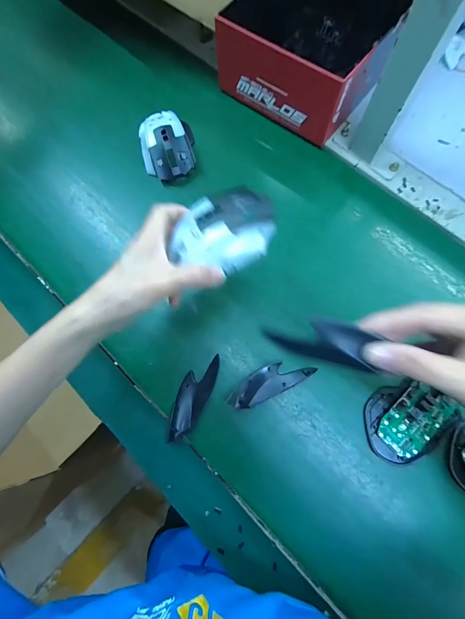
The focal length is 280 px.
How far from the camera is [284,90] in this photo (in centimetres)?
36.4

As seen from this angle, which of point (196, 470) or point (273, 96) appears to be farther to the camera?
point (273, 96)

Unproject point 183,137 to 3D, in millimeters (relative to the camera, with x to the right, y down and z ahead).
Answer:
(-64, -224, 368)

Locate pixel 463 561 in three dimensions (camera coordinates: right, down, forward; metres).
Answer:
(0.227, 0.249, 0.279)

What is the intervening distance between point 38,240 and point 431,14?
1.583ft

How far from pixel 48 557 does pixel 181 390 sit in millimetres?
1146

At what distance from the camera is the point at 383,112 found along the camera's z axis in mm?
318

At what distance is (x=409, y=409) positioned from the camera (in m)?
0.30

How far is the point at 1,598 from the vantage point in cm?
19.0

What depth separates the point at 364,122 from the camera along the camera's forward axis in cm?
34.2

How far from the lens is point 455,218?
360mm

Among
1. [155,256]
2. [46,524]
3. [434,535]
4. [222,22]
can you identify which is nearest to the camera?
[155,256]

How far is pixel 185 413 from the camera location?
31.0 cm

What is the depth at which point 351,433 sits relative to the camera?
0.30 metres

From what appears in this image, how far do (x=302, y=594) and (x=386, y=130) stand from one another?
0.50 metres

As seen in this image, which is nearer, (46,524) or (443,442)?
(443,442)

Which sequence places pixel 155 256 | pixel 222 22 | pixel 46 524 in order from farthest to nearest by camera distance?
1. pixel 46 524
2. pixel 222 22
3. pixel 155 256

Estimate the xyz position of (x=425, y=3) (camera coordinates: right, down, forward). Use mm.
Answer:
(159, -253, 233)

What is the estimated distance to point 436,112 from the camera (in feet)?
1.33

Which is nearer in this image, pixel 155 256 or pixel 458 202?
pixel 155 256

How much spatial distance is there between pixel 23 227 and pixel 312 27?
1.700ft

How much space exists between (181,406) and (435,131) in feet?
1.65

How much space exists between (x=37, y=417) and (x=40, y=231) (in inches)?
12.16
